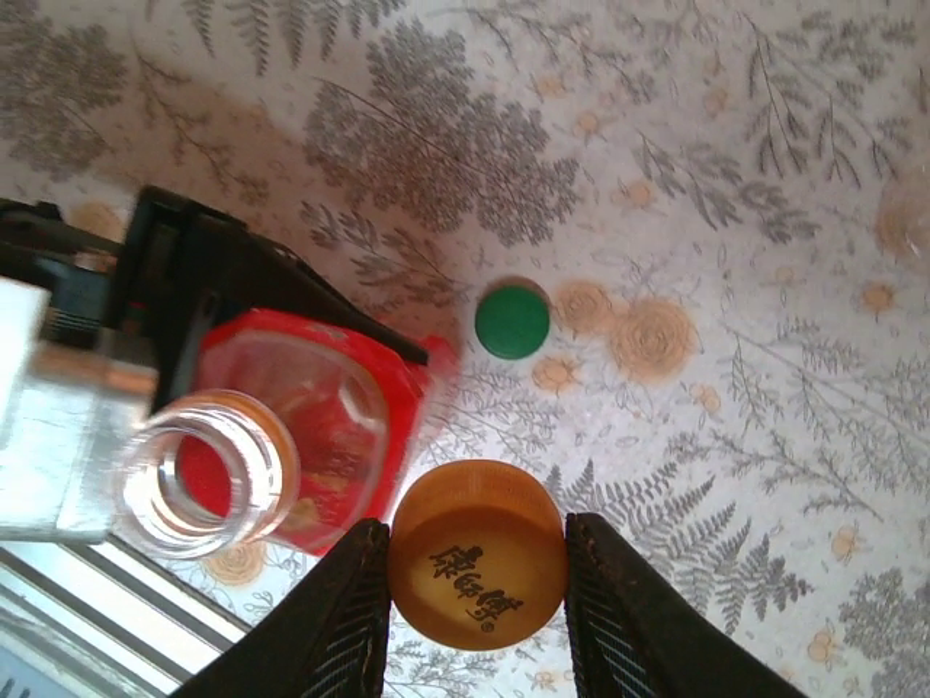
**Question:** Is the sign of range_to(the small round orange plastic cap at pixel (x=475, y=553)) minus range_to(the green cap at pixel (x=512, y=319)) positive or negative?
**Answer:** Negative.

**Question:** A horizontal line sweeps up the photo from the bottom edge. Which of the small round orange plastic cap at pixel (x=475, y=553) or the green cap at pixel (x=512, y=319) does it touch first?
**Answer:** The small round orange plastic cap.

